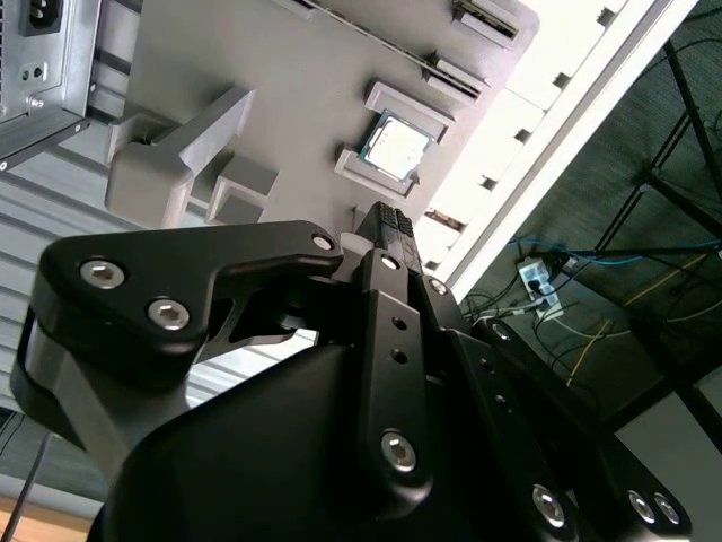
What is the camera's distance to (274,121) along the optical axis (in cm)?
29.9

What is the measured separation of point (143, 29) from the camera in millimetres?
271

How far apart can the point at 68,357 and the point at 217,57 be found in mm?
257

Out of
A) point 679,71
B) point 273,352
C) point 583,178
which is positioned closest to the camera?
point 273,352

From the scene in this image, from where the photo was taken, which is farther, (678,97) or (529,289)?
(529,289)

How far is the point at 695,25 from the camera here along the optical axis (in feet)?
3.26

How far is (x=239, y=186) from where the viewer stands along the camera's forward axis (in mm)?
283

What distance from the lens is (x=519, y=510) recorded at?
0.211 feet

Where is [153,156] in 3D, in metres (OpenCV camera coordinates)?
(-0.083, -0.045, 0.178)

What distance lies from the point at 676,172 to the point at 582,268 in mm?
347

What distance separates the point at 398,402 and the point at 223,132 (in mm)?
226

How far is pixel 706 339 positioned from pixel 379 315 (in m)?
1.80

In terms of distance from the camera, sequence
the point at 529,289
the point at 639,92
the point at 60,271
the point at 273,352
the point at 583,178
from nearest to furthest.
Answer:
the point at 60,271 < the point at 273,352 < the point at 639,92 < the point at 583,178 < the point at 529,289

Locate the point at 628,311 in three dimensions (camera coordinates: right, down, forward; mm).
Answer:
(840, 132, 1381)

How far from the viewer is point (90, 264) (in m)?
0.07

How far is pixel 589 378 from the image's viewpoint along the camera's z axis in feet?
5.20

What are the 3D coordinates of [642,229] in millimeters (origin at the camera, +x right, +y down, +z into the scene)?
(807, -111, 1263)

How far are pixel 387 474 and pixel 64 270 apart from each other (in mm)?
58

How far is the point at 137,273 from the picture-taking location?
0.08 m

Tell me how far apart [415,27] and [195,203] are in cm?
20.2

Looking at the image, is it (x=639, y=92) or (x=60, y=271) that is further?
(x=639, y=92)

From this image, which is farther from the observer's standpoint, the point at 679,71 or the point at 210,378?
the point at 679,71

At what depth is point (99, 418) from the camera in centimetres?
6.6
